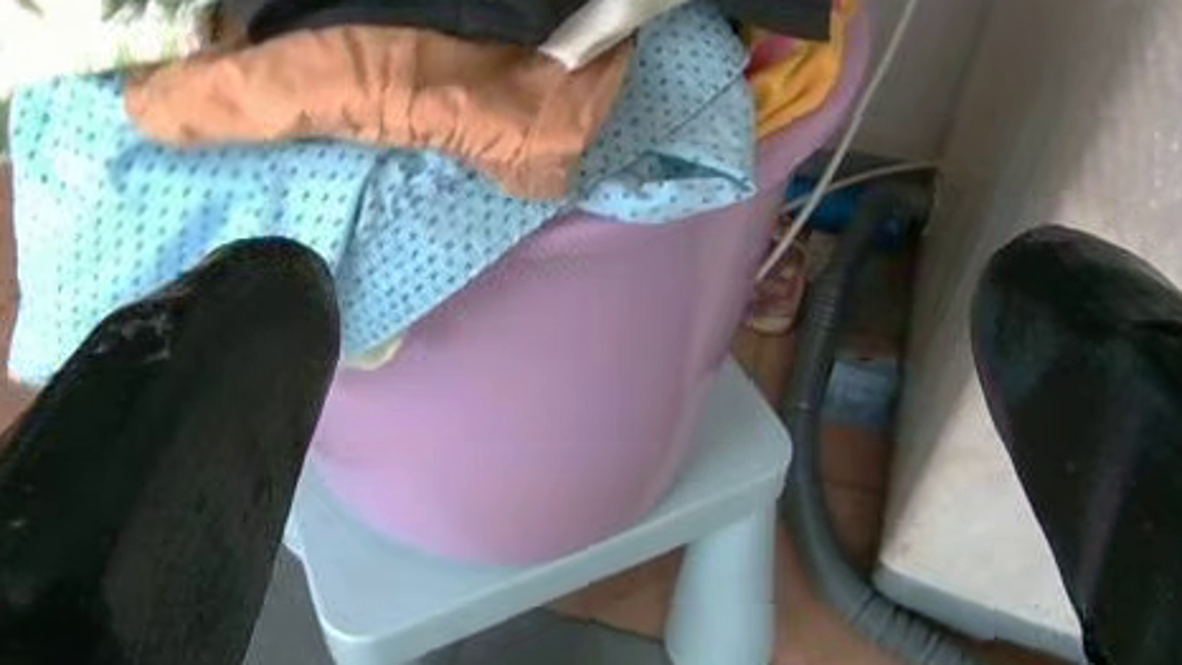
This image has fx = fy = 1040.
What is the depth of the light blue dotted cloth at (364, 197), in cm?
34.2
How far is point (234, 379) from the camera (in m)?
0.08
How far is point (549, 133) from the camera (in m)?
0.28
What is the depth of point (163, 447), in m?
0.07
